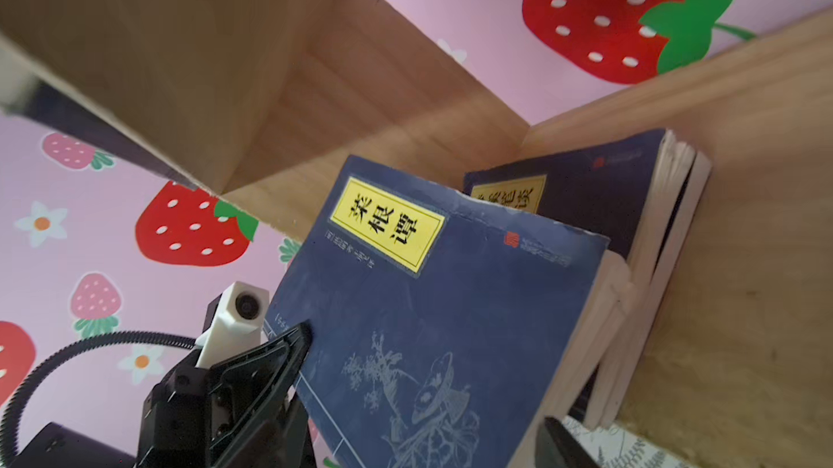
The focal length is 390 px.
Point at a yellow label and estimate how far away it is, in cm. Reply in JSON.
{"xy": [394, 225], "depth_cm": 20.6}
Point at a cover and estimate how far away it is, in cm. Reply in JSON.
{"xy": [436, 287], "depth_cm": 17.1}
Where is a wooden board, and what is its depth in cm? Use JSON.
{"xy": [800, 378], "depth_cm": 12.4}
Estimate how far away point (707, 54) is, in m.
0.380
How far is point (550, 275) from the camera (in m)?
0.136
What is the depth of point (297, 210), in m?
0.302
